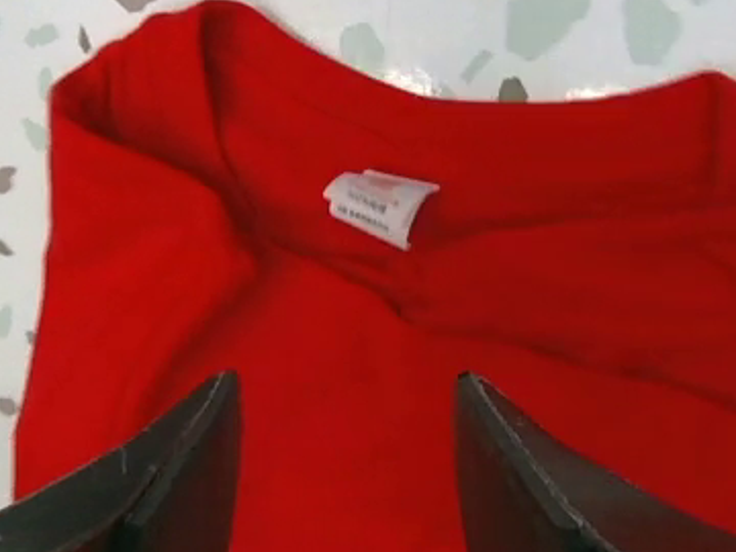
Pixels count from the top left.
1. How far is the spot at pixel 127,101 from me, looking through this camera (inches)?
I'd say 10.3in.
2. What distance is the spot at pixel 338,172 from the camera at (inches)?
Roughly 9.6in from the viewpoint.
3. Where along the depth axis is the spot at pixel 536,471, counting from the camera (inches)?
Roughly 3.8in.
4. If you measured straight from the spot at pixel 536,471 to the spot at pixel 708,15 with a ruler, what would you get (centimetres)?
approx 15.9cm
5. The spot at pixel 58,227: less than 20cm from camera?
No.
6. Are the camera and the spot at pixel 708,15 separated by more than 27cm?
No.
